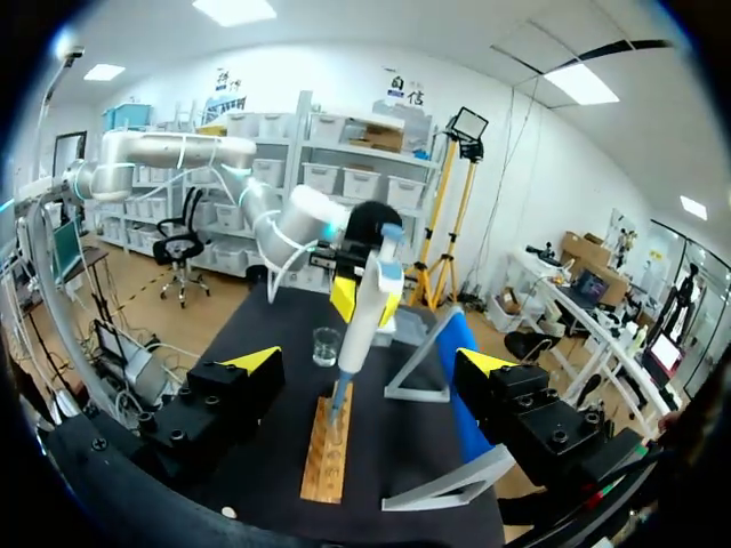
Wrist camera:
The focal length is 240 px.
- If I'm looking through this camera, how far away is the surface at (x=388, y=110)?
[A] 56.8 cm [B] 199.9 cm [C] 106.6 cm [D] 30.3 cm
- B
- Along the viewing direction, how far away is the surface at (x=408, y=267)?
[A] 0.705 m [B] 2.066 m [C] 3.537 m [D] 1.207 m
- B
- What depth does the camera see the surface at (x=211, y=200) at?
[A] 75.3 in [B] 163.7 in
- A
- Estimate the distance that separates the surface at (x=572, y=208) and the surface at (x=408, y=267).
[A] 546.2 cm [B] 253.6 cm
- B
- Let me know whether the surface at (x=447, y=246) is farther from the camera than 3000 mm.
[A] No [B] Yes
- A
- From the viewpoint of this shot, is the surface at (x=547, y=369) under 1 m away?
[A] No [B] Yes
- A
